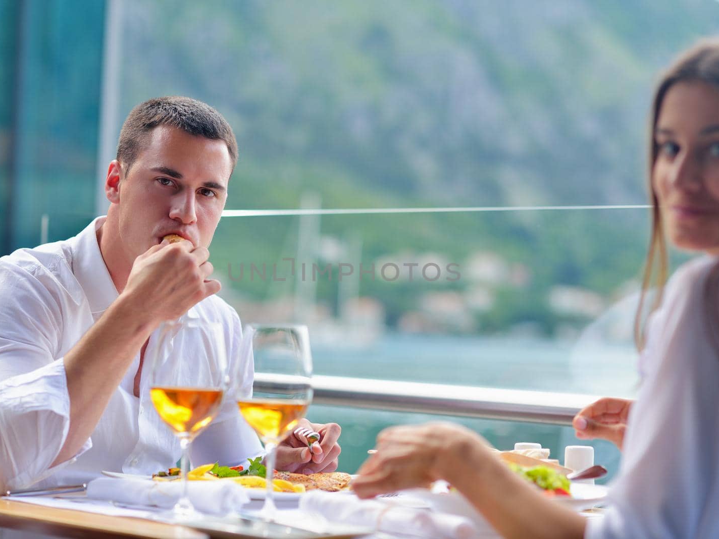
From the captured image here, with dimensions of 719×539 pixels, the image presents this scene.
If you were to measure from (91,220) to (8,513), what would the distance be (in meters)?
2.71

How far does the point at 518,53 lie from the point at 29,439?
17.8 metres

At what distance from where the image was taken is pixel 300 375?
1004mm

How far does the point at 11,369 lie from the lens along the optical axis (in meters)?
1.34

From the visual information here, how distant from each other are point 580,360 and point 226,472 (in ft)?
7.38

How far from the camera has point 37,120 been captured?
351cm

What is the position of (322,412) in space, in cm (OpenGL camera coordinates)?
(-13, -49, -286)

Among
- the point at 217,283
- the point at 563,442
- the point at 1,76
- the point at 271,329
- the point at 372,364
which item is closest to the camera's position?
the point at 271,329

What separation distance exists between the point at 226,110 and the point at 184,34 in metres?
2.02

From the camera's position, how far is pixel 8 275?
152cm

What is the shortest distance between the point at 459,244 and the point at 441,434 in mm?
14357

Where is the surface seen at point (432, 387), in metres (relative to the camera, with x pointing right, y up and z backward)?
(0.20, -0.32, -2.26)

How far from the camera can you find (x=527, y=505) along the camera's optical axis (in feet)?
2.81

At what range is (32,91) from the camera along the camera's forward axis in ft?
11.4

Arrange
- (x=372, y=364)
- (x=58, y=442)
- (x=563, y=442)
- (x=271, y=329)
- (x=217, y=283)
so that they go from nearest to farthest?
(x=271, y=329) < (x=58, y=442) < (x=217, y=283) < (x=563, y=442) < (x=372, y=364)

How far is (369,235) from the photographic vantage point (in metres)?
15.5

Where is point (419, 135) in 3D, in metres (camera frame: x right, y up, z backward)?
(1.30, 2.90, -18.08)

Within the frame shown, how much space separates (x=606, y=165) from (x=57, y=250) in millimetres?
17083

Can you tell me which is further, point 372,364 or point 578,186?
point 578,186

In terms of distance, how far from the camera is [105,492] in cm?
111

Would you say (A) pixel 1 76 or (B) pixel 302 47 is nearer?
(A) pixel 1 76

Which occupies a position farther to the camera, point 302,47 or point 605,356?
point 302,47

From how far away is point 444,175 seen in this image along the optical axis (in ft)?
58.0
